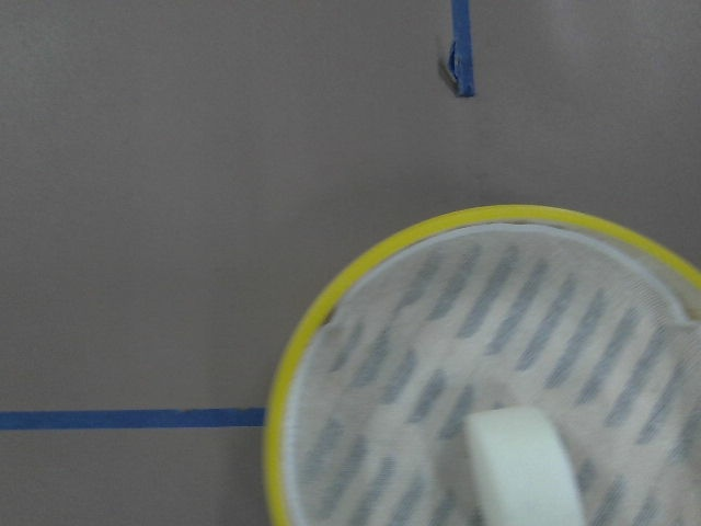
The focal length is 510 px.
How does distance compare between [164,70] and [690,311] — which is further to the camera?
[164,70]

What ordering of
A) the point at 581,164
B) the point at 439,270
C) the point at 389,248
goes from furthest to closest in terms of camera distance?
the point at 581,164, the point at 439,270, the point at 389,248

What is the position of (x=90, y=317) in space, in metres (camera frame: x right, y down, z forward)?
(-0.145, 0.029, 0.283)

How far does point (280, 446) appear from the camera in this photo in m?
0.218

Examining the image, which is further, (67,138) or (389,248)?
(67,138)

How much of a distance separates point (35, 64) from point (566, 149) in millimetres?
313

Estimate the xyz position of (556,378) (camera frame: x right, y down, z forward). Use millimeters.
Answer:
(98, 54, 241)

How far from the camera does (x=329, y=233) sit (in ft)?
0.925

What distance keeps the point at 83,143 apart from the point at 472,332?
0.795 feet

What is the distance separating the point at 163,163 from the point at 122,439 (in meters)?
0.154

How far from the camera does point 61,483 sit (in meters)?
0.273

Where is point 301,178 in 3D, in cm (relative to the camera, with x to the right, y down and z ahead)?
(-2.7, -4.9, 28.6)

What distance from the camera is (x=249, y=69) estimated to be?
0.295 metres

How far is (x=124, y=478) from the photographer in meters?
0.271

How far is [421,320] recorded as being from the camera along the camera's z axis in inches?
9.55

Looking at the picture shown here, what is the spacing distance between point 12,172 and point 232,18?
0.157 m

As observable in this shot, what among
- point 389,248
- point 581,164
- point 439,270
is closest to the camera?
point 389,248

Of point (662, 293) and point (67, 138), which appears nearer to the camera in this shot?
point (662, 293)

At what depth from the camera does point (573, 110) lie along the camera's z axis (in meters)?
0.284

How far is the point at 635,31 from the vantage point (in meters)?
0.287

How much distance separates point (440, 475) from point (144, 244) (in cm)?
19.9

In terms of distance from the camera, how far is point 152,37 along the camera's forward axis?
30.0cm

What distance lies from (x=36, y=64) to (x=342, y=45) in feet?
0.600
